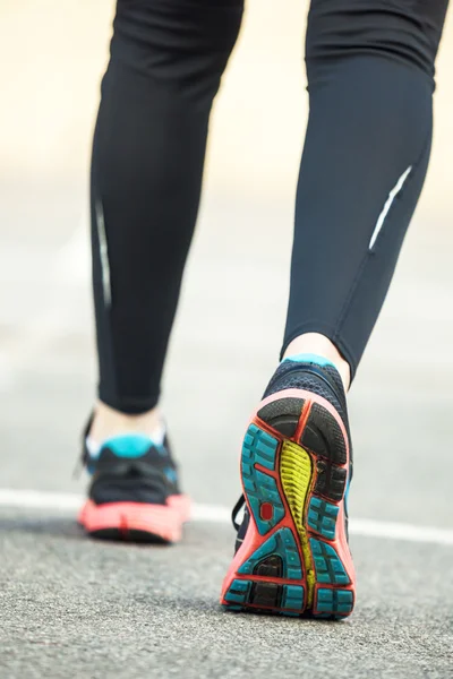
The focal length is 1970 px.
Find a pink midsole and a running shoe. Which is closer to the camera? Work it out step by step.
Pink midsole: pixel (138, 516), depth ≈ 183.1 cm
Running shoe: pixel (296, 499), depth ≈ 140.8 cm
Depths: 140.8 < 183.1
Answer: running shoe
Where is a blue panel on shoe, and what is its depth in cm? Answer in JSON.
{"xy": [258, 479], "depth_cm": 140.7}
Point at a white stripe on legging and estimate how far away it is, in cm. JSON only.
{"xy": [389, 205], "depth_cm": 149.2}
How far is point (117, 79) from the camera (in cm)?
176.3
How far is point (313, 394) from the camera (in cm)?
138.9
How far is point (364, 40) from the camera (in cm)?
150.9
